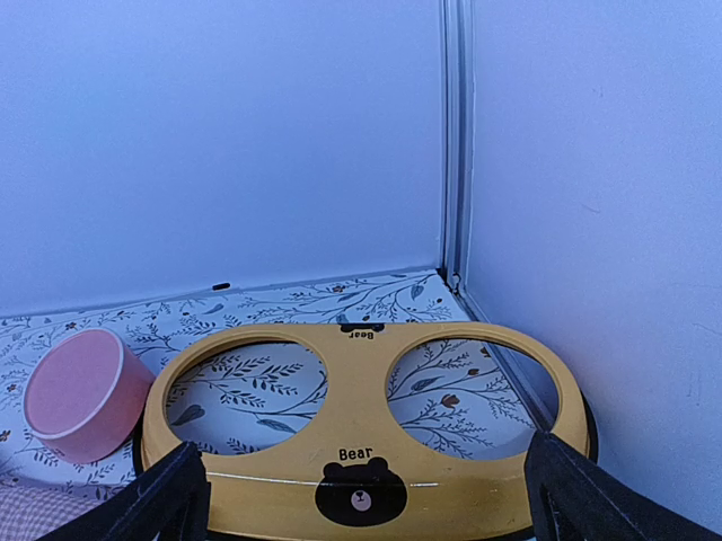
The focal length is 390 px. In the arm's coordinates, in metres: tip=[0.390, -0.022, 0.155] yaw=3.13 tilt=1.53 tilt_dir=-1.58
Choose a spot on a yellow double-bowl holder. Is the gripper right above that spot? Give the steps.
Yellow double-bowl holder: pixel (361, 452)
Going straight down, the gripper lands: below the image
Gap right in the image ≈ -0.009 m
Gap up in the image ≈ 0.080 m
Image right, in the arm's axes = (cos(yaw), sin(yaw)) = (cos(3.13), sin(3.13)) = (-1.000, 0.012)
Image up, in the arm's axes = (-sin(yaw), cos(yaw)) = (-0.012, -1.000)
Move = gap right × image right + gap up × image up = -0.009 × (-1.000, 0.012) + 0.080 × (-0.012, -1.000) = (0.008, -0.080) m
Goal = tip + move = (0.390, -0.022) + (0.008, -0.080) = (0.398, -0.102) m
Distance to move = √(0.008² + (-0.080)²) = 0.080 m
Lined up (within 0.02 m)? 0.080 ≥ 0.02, so no
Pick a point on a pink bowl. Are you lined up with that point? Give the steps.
Pink bowl: pixel (79, 395)
Going straight down, the gripper lands: below the image
Gap right in the image ≈ -0.238 m
Gap up in the image ≈ 0.109 m
Image right, in the arm's axes = (cos(yaw), sin(yaw)) = (cos(3.13), sin(3.13)) = (-1.000, 0.012)
Image up, in the arm's axes = (-sin(yaw), cos(yaw)) = (-0.012, -1.000)
Move = gap right × image right + gap up × image up = -0.238 × (-1.000, 0.012) + 0.109 × (-0.012, -1.000) = (0.237, -0.112) m
Goal = tip + move = (0.390, -0.022) + (0.237, -0.112) = (0.627, -0.134) m
Distance to move = √(0.237² + (-0.112)²) = 0.262 m
Lined up (within 0.02 m)? 0.262 ≥ 0.02, so no
